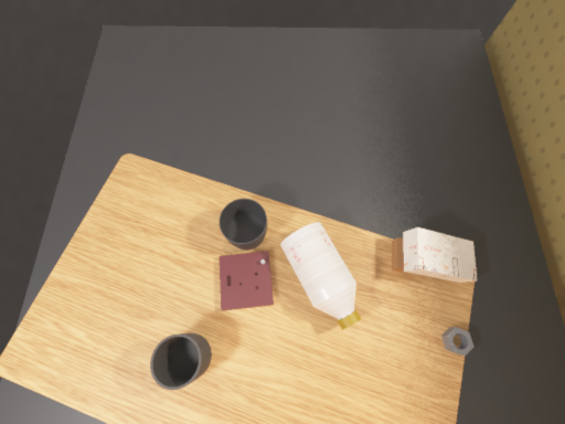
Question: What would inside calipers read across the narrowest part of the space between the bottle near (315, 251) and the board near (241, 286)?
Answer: ~0.024 metres

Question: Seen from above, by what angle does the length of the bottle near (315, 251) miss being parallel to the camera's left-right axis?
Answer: ~62°

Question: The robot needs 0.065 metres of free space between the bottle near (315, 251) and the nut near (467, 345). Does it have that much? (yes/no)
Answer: yes

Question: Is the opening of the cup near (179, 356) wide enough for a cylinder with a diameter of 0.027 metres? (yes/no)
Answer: yes

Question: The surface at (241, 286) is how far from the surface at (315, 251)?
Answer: ~0.126 metres

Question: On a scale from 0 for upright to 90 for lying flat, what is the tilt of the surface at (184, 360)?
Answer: ~90°

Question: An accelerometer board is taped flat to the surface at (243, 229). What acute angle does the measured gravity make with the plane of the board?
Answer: ~90°

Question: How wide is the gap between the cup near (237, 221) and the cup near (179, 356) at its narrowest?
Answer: ~0.130 metres

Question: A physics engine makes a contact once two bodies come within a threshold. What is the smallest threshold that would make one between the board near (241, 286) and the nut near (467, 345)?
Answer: ~0.244 metres

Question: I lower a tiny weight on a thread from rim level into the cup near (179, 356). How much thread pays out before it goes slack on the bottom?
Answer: ~0.052 metres

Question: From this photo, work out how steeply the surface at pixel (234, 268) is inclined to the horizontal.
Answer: ~0°

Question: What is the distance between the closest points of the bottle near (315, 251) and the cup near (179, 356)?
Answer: ~0.152 metres

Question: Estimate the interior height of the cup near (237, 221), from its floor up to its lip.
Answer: ~0.050 metres

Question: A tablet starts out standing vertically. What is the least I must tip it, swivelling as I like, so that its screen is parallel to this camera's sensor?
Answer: ~70°

